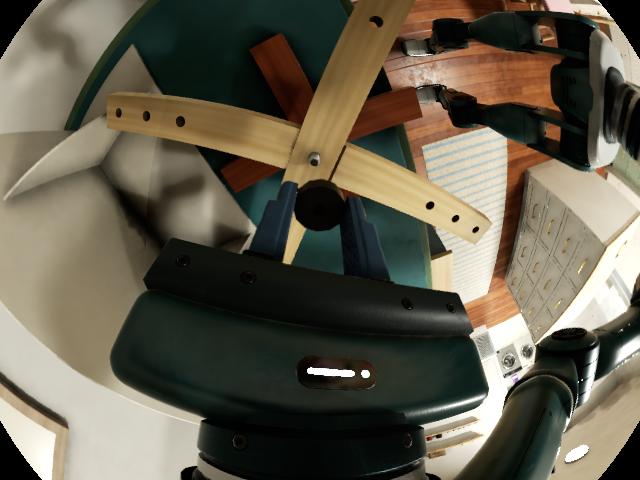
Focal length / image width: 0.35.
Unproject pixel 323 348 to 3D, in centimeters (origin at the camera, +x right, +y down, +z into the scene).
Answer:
(0.1, 2.6, 4.8)

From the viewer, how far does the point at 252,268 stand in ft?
0.20

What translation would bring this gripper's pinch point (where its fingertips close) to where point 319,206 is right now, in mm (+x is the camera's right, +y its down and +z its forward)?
(0, 3, 3)

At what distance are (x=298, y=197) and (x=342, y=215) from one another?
0.102 ft

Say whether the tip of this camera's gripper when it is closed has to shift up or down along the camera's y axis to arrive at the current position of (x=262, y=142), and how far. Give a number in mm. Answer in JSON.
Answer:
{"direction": "up", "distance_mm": 50}

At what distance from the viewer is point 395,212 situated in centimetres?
30.1

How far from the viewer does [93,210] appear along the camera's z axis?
0.18 m

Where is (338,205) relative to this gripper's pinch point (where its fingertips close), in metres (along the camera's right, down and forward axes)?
(0.012, 0.005, -0.012)

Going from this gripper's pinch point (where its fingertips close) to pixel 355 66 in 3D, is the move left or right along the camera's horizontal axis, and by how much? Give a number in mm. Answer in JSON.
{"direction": "right", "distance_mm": 25}

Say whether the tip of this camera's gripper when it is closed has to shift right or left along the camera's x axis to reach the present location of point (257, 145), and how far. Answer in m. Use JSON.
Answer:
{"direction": "left", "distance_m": 0.050}

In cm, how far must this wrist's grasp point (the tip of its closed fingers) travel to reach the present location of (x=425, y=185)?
10.4

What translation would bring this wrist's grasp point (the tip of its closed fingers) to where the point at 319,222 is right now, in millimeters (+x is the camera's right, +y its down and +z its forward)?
(0, 15, -4)

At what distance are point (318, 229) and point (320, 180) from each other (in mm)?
33

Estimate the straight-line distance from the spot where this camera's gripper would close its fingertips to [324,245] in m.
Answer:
0.19

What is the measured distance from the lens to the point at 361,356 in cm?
4.8

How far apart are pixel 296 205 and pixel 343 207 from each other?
0.03 metres

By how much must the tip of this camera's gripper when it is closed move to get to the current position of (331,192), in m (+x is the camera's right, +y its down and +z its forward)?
(0.007, -0.002, -0.017)

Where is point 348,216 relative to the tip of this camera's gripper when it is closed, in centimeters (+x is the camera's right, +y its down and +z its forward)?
(1.7, 1.2, -1.9)

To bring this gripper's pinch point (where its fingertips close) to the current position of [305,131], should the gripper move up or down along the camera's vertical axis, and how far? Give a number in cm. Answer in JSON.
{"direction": "up", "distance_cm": 5.6}

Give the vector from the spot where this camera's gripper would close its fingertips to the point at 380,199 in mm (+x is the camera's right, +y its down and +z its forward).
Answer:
(55, -10, 43)
